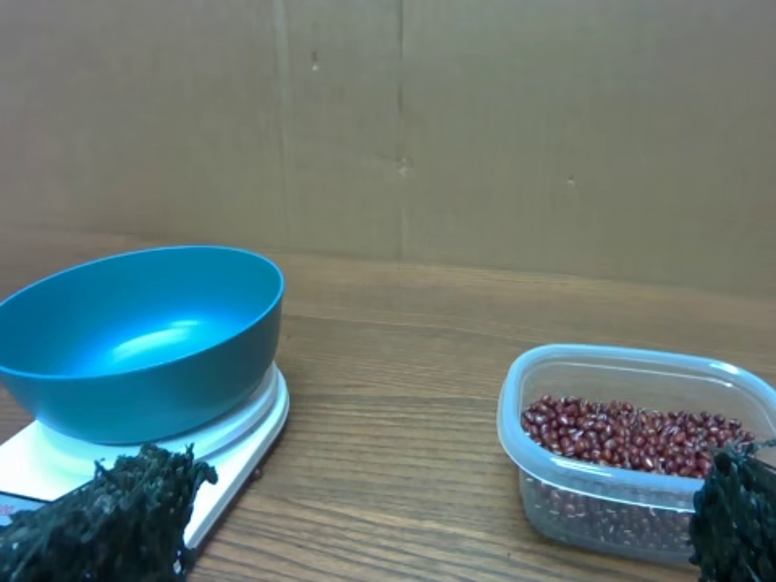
1. Which way should the camera pan to bring the white scale located at (37, 468) to the middle of the frame: left or right?
Left
2. Which half of the photo, right or left, would you crop off to get rid of the blue bowl located at (126, 346)?
Left
3. Sliding the camera sideways to get the blue bowl located at (126, 346) out of the shot quickest, which way should it move, left or right?
Right
